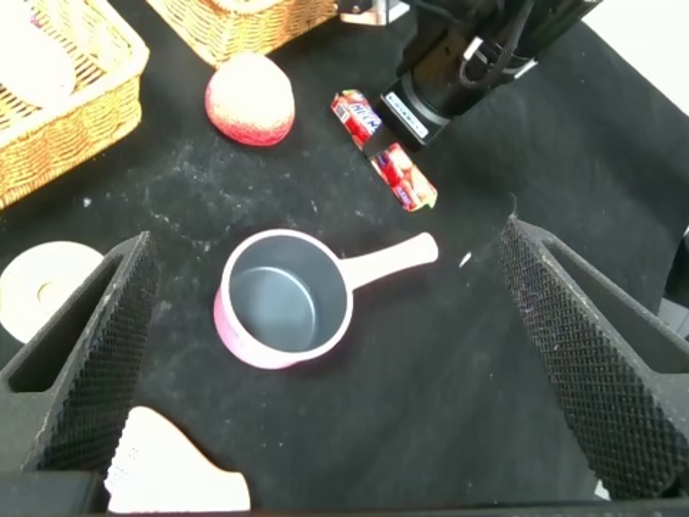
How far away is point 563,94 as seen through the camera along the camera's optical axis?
613mm

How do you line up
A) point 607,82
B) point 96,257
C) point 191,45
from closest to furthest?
point 96,257, point 191,45, point 607,82

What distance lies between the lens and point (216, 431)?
294 millimetres

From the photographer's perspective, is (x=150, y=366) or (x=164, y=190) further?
(x=164, y=190)

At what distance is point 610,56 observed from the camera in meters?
0.696

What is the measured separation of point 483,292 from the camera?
1.419ft

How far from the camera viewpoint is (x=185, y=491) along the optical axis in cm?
25.3

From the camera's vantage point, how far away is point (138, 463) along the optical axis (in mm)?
245

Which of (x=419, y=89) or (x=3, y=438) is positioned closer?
(x=3, y=438)

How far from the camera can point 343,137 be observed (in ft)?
1.438

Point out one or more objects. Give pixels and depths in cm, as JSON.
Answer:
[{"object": "pink saucepan", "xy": [282, 300], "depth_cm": 34.8}]

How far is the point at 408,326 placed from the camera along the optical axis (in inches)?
15.19

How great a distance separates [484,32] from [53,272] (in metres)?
0.314

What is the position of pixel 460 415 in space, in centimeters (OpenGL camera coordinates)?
(8.8, -12.2, -37.3)

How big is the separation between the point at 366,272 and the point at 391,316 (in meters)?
0.072

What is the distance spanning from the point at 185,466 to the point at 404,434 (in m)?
0.161

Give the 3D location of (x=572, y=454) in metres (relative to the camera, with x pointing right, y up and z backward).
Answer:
(0.185, -0.161, -0.403)

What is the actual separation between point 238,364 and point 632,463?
0.875ft
